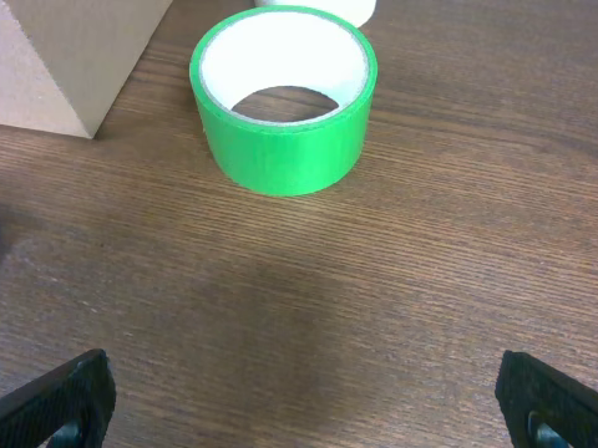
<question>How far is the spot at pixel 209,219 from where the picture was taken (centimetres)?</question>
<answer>around 20.9 cm</answer>
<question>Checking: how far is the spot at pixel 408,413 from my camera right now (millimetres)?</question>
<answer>around 166 mm</answer>
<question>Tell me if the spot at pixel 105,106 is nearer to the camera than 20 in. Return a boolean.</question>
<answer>true</answer>
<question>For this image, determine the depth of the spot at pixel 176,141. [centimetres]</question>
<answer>around 23.4 cm</answer>
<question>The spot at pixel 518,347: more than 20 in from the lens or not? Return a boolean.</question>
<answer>false</answer>
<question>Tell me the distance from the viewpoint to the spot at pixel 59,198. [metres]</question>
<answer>around 0.215 m</answer>
